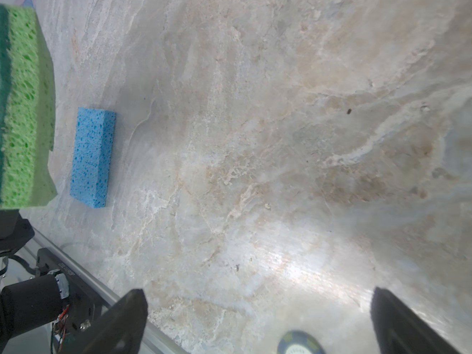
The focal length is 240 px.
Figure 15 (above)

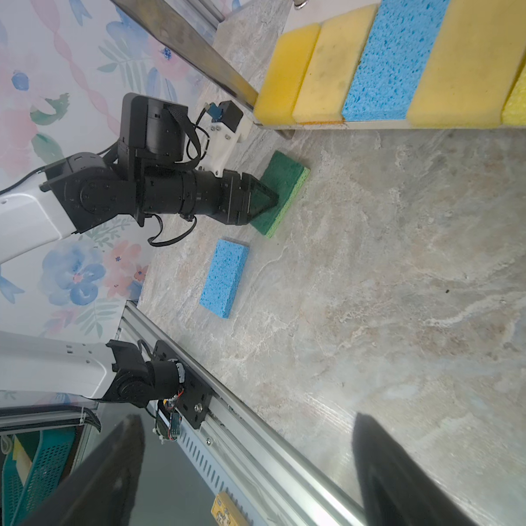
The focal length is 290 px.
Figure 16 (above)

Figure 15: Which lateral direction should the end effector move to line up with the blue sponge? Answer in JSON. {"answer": "left"}
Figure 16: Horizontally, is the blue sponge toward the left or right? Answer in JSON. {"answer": "right"}
